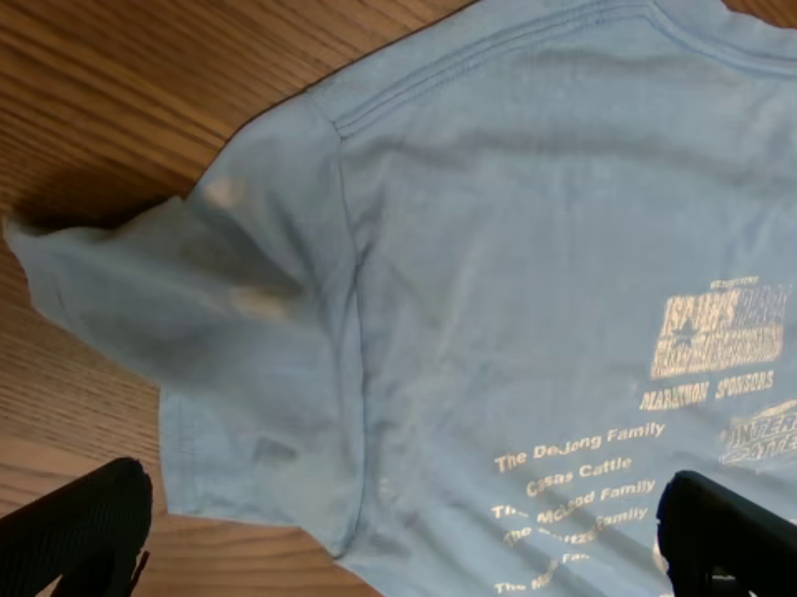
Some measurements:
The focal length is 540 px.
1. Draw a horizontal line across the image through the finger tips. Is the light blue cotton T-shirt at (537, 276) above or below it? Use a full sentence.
In the image, the light blue cotton T-shirt at (537, 276) is above the finger tips.
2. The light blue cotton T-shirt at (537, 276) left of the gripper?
No
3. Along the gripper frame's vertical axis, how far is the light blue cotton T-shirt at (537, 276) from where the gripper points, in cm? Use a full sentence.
The up/down move of the end effector in its own frame that lines it up with the light blue cotton T-shirt at (537, 276) is 3.6 cm down.
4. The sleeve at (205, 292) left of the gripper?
Yes
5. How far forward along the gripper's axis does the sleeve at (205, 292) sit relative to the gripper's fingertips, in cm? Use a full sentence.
Looking down the gripper's axis, the fingertips are behind the sleeve at (205, 292) by 13.8 cm.
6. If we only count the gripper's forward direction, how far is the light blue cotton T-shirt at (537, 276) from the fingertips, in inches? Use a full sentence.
The remaining forward travel before the fingers are even with the light blue cotton T-shirt at (537, 276) is 7.0 in.
